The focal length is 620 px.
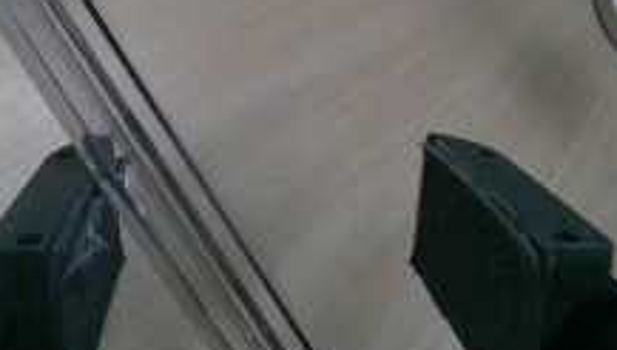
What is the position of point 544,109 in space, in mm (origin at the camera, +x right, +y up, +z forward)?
(70, 20, 200)

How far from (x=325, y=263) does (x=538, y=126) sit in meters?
0.095

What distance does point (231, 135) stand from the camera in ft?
0.433

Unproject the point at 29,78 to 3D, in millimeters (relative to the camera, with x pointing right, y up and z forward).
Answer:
(-53, 18, 110)

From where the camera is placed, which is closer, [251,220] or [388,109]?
[251,220]

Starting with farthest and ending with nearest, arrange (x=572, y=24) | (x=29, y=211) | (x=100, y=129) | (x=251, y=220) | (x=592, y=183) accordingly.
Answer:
(x=572, y=24) > (x=592, y=183) > (x=251, y=220) > (x=100, y=129) > (x=29, y=211)

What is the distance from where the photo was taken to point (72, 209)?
0.072m

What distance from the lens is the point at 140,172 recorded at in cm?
11.1

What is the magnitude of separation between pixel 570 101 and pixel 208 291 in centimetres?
14.4

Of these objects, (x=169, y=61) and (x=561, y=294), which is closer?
(x=561, y=294)

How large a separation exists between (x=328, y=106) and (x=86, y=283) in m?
0.088

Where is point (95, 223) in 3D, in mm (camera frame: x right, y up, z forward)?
(-28, -6, 78)

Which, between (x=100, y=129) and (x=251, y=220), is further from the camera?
(x=251, y=220)

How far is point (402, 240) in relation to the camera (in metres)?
0.148

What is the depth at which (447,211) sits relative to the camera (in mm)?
95

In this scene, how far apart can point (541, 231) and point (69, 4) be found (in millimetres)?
98

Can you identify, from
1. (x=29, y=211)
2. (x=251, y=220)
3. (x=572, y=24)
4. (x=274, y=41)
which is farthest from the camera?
(x=572, y=24)

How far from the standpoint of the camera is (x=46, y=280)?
0.063 metres

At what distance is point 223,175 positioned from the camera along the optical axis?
12.7cm

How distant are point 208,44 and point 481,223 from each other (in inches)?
3.06

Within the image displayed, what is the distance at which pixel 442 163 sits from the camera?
0.311 ft

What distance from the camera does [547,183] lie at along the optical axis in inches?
7.35

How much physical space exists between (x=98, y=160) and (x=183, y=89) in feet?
0.125
